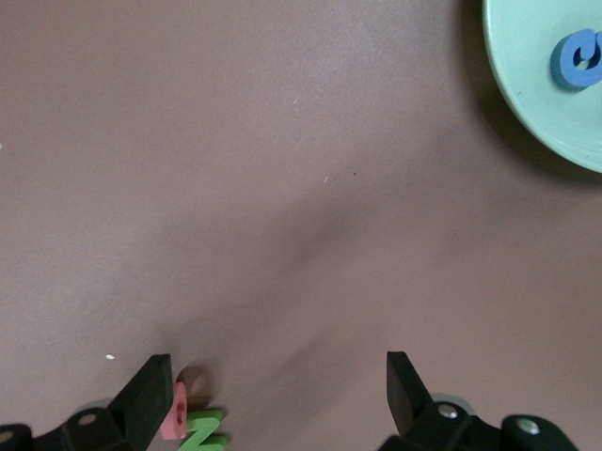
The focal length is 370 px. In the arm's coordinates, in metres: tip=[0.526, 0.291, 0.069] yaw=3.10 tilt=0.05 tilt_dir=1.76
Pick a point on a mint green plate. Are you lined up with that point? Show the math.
Mint green plate: pixel (523, 28)
Spot straight below the gripper: (284, 299)
Gap right in the picture ≈ 0.143 m
Gap up in the picture ≈ 0.164 m
Picture right, in the arm's axes = (cos(yaw), sin(yaw)) = (cos(3.10), sin(3.10)) = (-0.999, 0.042)
Picture up, in the arm's axes = (-sin(yaw), cos(yaw)) = (-0.042, -0.999)
Move = gap right × picture right + gap up × picture up = 0.143 × (-0.999, 0.042) + 0.164 × (-0.042, -0.999) = (-0.150, -0.158) m
Goal = tip + move = (0.526, 0.291) + (-0.150, -0.158) = (0.376, 0.133) m
Length of the move = √((-0.150)² + (-0.158)²) = 0.218 m
Lined up (within 0.02 m)? 0.218 ≥ 0.02, so no
